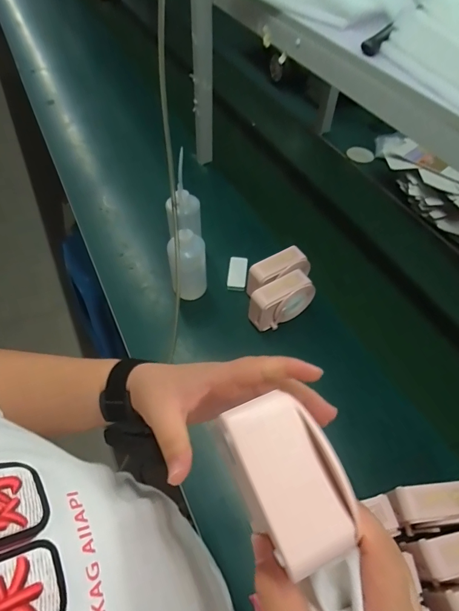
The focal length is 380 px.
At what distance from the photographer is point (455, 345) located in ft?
2.395

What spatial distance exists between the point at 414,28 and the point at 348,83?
0.475 ft

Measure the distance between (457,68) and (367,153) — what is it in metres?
0.655

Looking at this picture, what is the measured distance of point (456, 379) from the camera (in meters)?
0.686

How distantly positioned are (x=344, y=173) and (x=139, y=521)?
43.87 inches

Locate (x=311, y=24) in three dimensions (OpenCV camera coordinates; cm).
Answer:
(13.0, -44.6, 59.7)

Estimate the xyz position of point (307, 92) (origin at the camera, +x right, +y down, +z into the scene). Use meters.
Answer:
(0.294, -0.798, 1.412)

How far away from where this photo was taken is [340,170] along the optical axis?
3.760 ft

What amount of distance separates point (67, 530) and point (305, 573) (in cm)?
13.1

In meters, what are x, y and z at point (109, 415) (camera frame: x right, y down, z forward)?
(-0.110, 0.101, 0.348)

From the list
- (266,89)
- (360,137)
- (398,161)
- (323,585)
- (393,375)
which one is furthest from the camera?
(266,89)

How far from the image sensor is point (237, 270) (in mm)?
869

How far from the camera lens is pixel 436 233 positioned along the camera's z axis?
97.5 cm

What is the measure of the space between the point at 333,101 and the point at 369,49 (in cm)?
67.9

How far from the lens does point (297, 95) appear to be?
1.460 meters

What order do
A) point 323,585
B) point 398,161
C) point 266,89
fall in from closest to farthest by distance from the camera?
1. point 323,585
2. point 398,161
3. point 266,89

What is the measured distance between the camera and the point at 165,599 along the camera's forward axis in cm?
24.3

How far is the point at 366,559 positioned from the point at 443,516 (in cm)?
39.2

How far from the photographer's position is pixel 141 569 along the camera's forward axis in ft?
0.762

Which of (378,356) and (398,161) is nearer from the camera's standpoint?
(378,356)

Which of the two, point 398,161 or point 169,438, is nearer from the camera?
point 169,438

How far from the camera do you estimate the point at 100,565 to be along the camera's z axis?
0.666ft

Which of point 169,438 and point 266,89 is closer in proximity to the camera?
point 169,438
